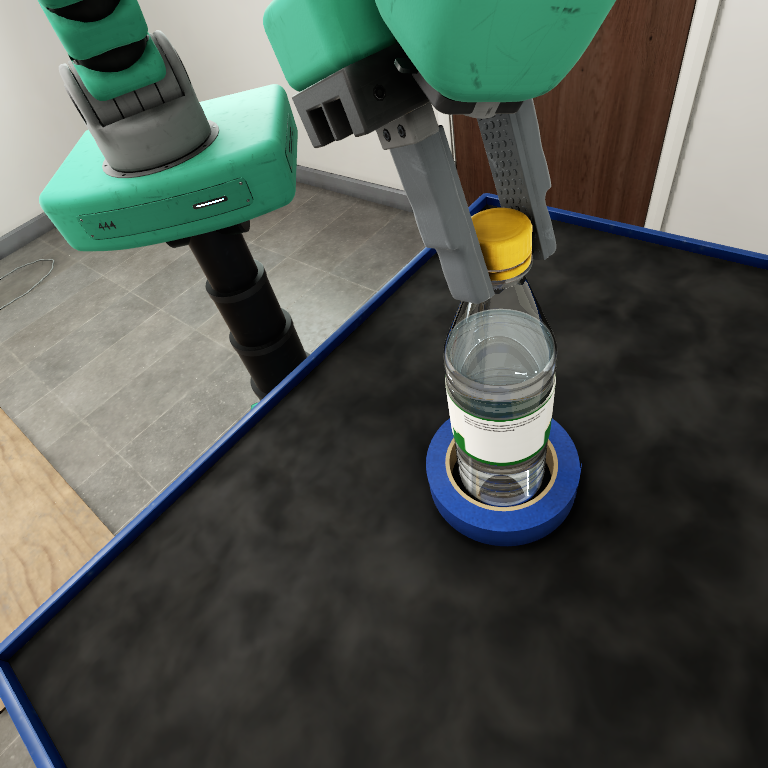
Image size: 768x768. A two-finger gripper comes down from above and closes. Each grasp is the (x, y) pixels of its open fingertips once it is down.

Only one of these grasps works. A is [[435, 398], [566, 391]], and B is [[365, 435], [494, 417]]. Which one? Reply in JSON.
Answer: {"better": "A", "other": "finger_hits_object"}

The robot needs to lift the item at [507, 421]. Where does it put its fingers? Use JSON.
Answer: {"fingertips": [[429, 390], [572, 388]]}

